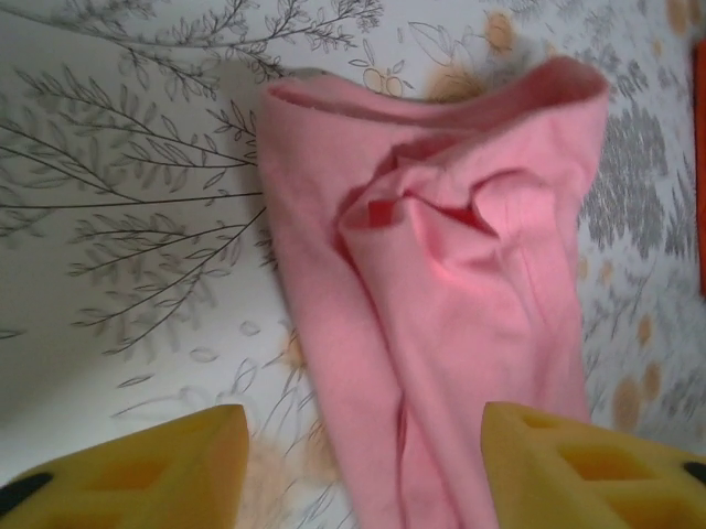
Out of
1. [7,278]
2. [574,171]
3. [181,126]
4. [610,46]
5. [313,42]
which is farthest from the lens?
[610,46]

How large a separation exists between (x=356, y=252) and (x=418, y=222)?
1.03 inches

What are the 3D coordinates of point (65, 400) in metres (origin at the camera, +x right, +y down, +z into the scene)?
(-0.072, 0.034, 0.106)

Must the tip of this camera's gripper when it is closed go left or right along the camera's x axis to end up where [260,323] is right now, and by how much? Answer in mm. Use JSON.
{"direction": "left", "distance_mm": 32}

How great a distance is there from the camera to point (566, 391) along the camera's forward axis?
0.214 meters

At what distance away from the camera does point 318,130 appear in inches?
5.20

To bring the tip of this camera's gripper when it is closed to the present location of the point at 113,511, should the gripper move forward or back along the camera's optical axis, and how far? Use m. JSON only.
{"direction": "back", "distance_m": 0.035}

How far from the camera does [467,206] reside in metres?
0.165

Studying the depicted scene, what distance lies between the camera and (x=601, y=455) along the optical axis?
0.071 meters

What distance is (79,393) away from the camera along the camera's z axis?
0.107 metres

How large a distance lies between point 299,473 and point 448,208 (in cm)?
10.7

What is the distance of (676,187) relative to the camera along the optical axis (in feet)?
1.079

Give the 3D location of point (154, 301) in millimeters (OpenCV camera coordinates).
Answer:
(-56, 10, 118)

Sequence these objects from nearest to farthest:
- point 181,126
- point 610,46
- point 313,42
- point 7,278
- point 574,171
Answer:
point 7,278
point 181,126
point 313,42
point 574,171
point 610,46

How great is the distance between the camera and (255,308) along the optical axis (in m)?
0.134

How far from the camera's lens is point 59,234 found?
105 mm

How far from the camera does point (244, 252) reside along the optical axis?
0.132m

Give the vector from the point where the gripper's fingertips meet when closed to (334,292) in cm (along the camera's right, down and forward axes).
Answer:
(-0.9, -2.6, 4.4)

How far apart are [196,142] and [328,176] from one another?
0.131 feet

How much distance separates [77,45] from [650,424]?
372 millimetres

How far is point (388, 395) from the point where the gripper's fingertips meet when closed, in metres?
0.058

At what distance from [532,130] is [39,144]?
16.2cm

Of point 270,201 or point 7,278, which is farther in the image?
point 270,201

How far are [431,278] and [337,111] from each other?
0.214 feet

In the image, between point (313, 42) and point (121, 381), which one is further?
point (313, 42)

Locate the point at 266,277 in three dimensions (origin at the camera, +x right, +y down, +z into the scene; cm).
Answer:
(-2.9, 0.4, 13.6)

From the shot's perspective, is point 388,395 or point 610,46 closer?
point 388,395
